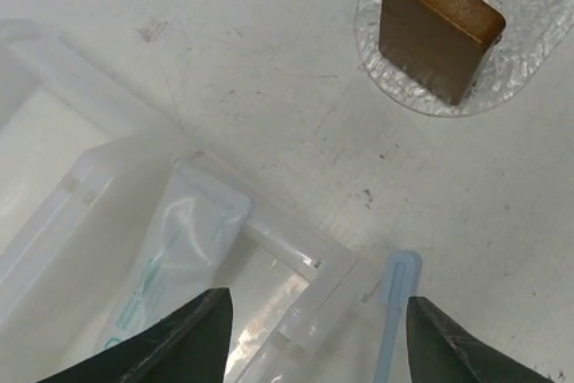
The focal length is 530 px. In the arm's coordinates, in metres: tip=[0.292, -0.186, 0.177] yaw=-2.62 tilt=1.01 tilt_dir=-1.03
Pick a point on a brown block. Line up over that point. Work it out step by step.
Brown block: pixel (437, 28)
Going straight down, the gripper lands at: (334, 308)
Offset right in the image ≈ 0.049 m
Offset up in the image ≈ 0.132 m
Image right, in the arm's axes = (cos(yaw), sin(yaw)) = (cos(-2.62), sin(-2.62)) = (-0.867, -0.498)
Image up, in the arm's axes = (-sin(yaw), cos(yaw)) = (0.498, -0.867)
Move = offset right × image right + offset up × image up = 0.049 × (-0.867, -0.498) + 0.132 × (0.498, -0.867) = (0.023, -0.139) m
New position = tip + move = (0.292, -0.186) + (0.023, -0.139) = (0.315, -0.325) m
Length of the move = √(0.023² + (-0.139)²) = 0.141 m
Lined up to begin with (within 0.02 m)? 0.141 ≥ 0.02, so no
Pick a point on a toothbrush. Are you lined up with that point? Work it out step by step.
Toothbrush: pixel (400, 278)
Going straight down, the gripper lands at: (334, 308)
Offset right in the image ≈ 0.032 m
Offset up in the image ≈ 0.015 m
Image right, in the arm's axes = (cos(yaw), sin(yaw)) = (cos(-2.62), sin(-2.62)) = (-0.867, -0.498)
Image up, in the arm's axes = (-sin(yaw), cos(yaw)) = (0.498, -0.867)
Move = offset right × image right + offset up × image up = 0.032 × (-0.867, -0.498) + 0.015 × (0.498, -0.867) = (-0.020, -0.029) m
New position = tip + move = (0.292, -0.186) + (-0.020, -0.029) = (0.272, -0.215) m
Length of the move = √((-0.020)² + (-0.029)²) = 0.035 m
Lined up (within 0.02 m)? 0.035 ≥ 0.02, so no
